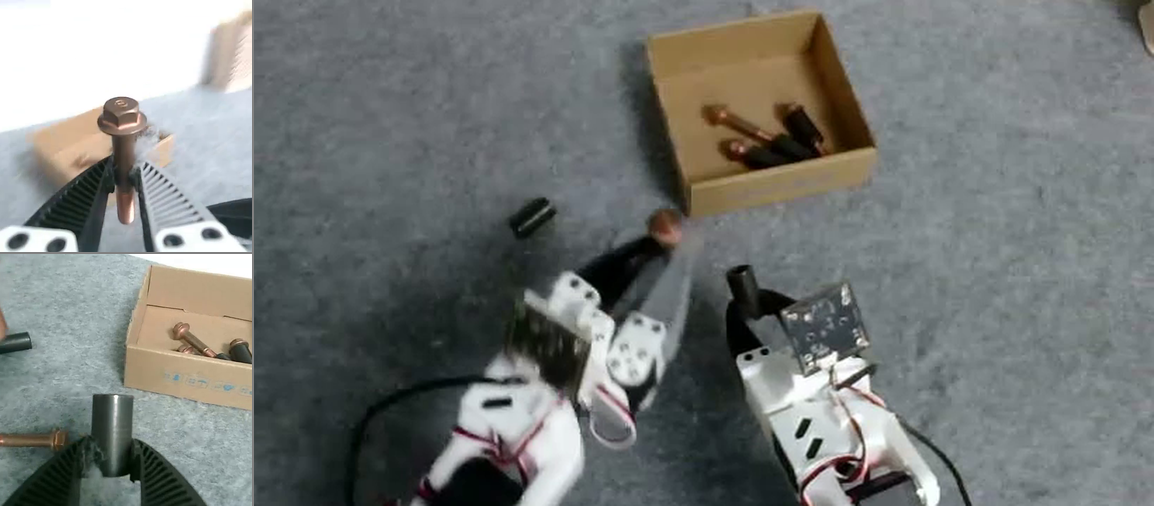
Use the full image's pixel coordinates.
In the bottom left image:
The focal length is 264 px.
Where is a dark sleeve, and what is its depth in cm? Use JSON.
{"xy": [113, 432], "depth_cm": 12.3}
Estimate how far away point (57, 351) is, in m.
0.28
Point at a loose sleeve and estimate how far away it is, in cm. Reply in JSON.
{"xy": [14, 343], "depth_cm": 26.5}
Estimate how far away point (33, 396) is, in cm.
23.5
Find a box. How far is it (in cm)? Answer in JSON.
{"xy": [211, 379], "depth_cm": 21.9}
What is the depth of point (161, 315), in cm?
32.7
